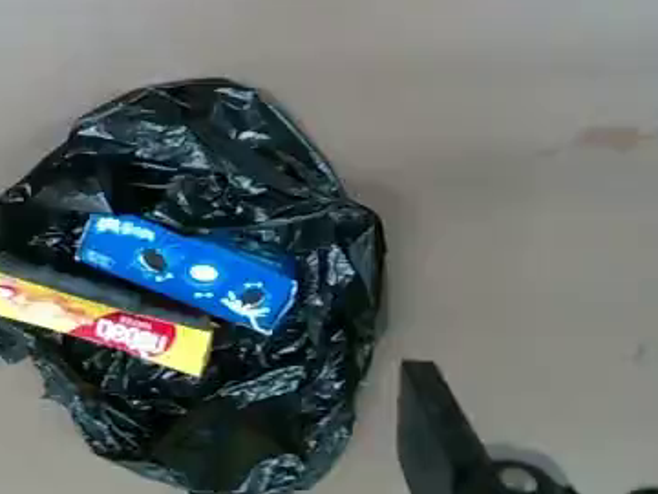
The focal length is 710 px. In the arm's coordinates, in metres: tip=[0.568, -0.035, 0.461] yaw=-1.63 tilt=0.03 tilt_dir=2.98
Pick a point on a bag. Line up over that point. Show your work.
Bag: at (201, 158)
Where the gripper would land: (231, 126)
Offset right in the image ≈ -0.022 m
Offset up in the image ≈ -0.019 m
Image right, in the arm's axes = (cos(yaw), sin(yaw)) = (cos(-1.63), sin(-1.63)) = (-0.059, -0.998)
Image up, in the arm's axes = (-sin(yaw), cos(yaw)) = (0.998, -0.059)
Move = offset right × image right + offset up × image up = -0.022 × (-0.059, -0.998) + (-0.019) × (0.998, -0.059) = (-0.018, 0.023) m
New position = tip + move = (0.568, -0.035) + (-0.018, 0.023) = (0.550, -0.012) m
Length of the move = √((-0.018)² + 0.023²) = 0.029 m
Lined up before moving (within 0.02 m)? 0.029 ≥ 0.02, so no
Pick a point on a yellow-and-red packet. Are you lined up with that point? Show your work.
Yellow-and-red packet: at (169, 343)
Where the gripper would land: (231, 126)
Offset right in the image ≈ -0.050 m
Offset up in the image ≈ -0.166 m
Image right, in the arm's axes = (cos(yaw), sin(yaw)) = (cos(-1.63), sin(-1.63)) = (-0.059, -0.998)
Image up, in the arm's axes = (-sin(yaw), cos(yaw)) = (0.998, -0.059)
Move = offset right × image right + offset up × image up = -0.050 × (-0.059, -0.998) + (-0.166) × (0.998, -0.059) = (-0.163, 0.060) m
New position = tip + move = (0.568, -0.035) + (-0.163, 0.060) = (0.405, 0.025) m
Length of the move = √((-0.163)² + 0.060²) = 0.174 m
Lined up (within 0.02 m)? 0.174 ≥ 0.02, so no
